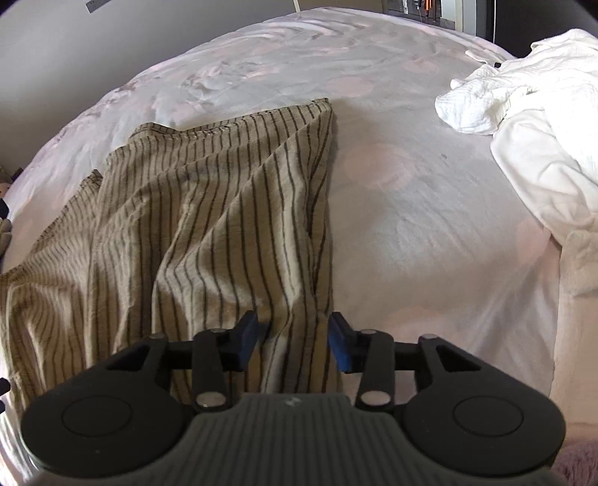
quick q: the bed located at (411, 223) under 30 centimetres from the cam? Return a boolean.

True

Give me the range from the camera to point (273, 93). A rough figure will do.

About 37 centimetres.

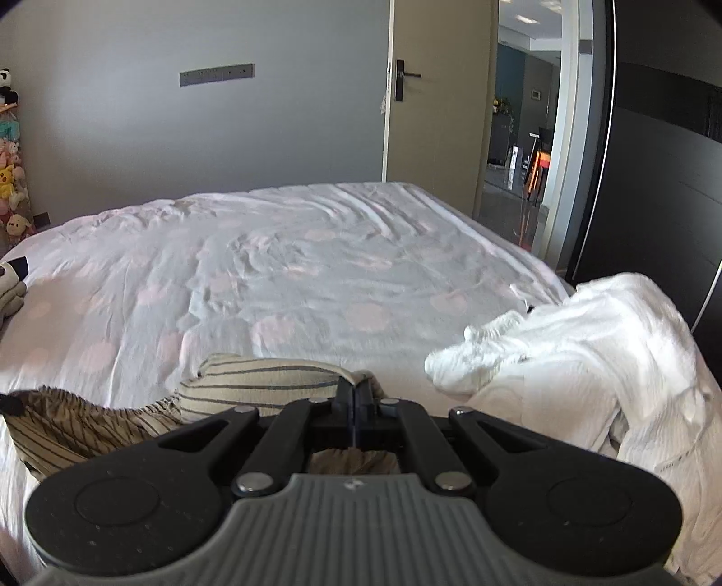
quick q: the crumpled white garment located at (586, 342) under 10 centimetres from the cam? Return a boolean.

False

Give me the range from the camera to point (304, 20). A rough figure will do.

About 135 centimetres.

